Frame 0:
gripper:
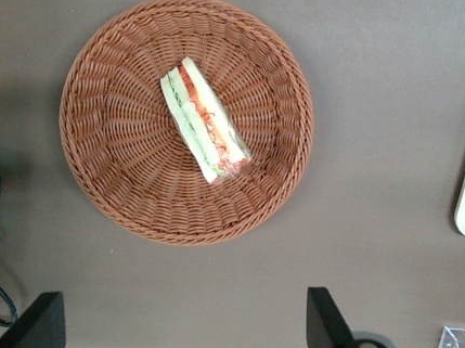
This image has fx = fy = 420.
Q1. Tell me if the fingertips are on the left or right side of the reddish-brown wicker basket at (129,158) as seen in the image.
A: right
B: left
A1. A

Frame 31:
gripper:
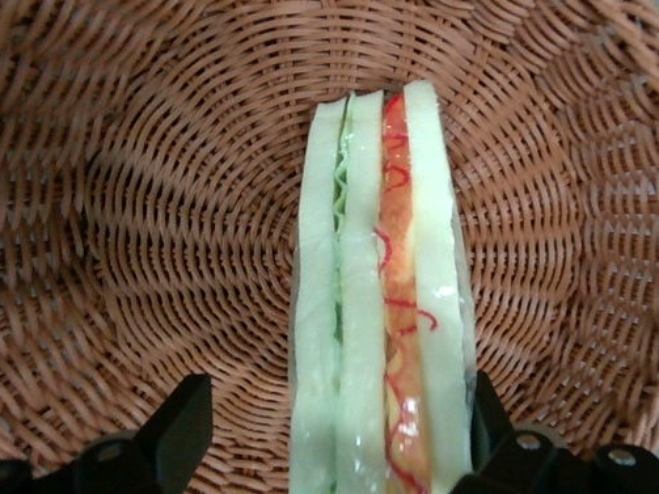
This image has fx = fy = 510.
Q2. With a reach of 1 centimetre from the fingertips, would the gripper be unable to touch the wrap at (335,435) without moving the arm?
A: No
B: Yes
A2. B

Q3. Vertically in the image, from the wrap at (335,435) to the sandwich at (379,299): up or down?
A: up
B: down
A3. A

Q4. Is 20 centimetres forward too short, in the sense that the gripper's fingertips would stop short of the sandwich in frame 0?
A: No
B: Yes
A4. B

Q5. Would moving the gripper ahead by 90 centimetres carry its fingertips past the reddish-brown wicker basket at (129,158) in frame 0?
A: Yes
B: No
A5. A

